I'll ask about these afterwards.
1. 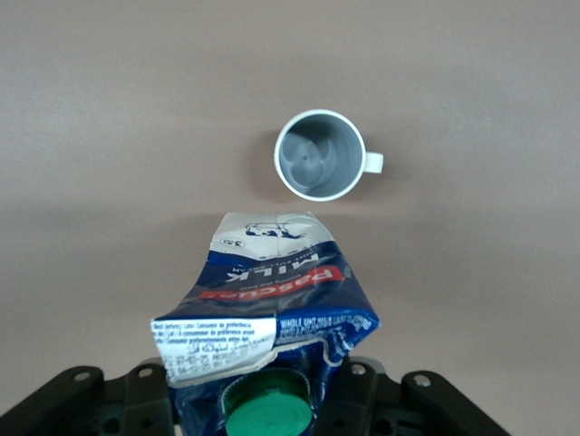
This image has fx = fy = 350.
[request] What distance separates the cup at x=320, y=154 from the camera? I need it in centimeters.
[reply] ~41.1 cm
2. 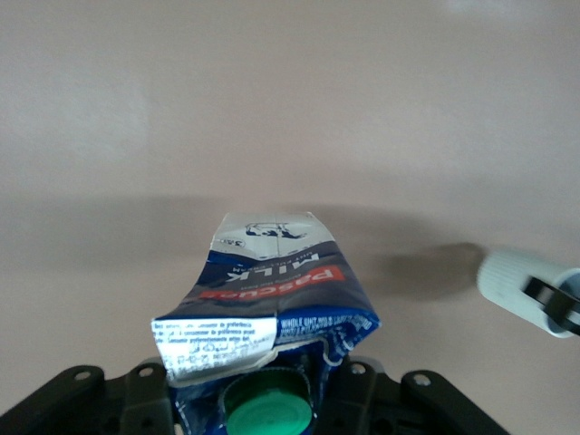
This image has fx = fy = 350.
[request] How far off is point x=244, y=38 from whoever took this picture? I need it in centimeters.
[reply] ~40.6 cm
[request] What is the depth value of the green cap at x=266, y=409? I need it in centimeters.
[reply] ~10.8 cm
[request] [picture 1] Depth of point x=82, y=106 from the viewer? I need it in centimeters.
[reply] ~37.4 cm
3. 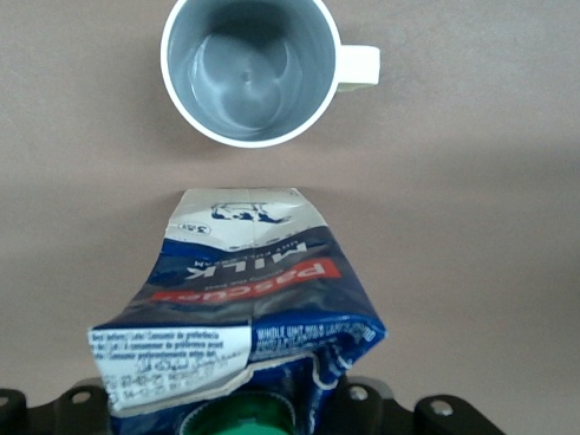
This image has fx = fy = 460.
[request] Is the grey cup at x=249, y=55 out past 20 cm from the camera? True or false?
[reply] True
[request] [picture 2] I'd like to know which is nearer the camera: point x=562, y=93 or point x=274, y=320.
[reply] Point x=274, y=320
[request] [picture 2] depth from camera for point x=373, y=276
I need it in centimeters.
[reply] ~48.9 cm
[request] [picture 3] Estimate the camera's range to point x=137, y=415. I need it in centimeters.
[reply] ~10.8 cm
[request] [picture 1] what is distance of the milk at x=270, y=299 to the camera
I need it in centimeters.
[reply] ~11.7 cm
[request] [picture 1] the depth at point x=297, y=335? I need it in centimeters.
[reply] ~10.6 cm
